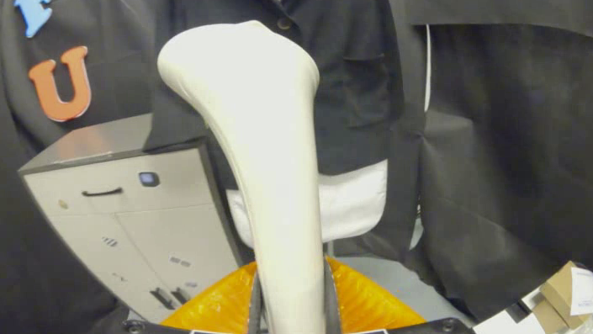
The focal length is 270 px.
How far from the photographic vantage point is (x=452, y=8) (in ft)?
2.00

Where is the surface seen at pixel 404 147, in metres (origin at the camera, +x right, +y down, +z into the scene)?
(0.452, -0.089, 1.073)

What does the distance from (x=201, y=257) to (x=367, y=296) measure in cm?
61.5

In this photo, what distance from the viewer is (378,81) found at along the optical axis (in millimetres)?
459

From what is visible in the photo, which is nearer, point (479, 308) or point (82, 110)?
point (82, 110)

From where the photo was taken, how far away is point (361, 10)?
410 millimetres

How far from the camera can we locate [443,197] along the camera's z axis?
3.497 feet

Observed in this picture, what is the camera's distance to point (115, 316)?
0.91 metres

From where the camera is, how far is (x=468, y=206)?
959 mm

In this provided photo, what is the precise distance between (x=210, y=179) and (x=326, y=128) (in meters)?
0.25

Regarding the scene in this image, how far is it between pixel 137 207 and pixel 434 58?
1163mm

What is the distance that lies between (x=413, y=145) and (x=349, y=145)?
0.70 metres

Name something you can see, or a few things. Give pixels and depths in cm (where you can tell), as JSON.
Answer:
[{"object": "black cloth wall", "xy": [550, 100]}, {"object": "garment steamer", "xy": [256, 143]}, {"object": "jacket", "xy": [289, 32], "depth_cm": 39.9}]

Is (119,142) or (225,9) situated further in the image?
(119,142)

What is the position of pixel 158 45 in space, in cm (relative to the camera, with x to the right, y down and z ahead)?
(-26.7, -26.3, 42.0)

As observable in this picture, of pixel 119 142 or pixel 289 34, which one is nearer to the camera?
pixel 289 34

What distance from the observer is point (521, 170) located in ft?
2.28

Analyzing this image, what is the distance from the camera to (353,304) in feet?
0.32
